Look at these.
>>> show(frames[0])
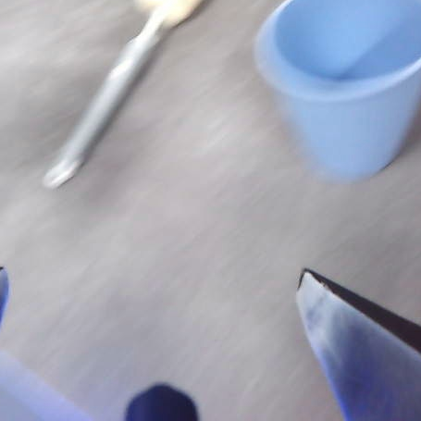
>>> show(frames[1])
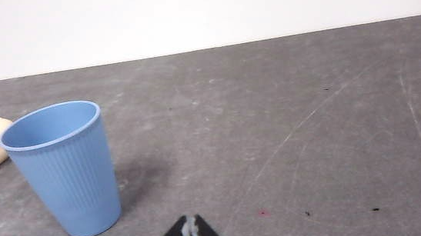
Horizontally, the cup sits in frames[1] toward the left.
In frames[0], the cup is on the right.
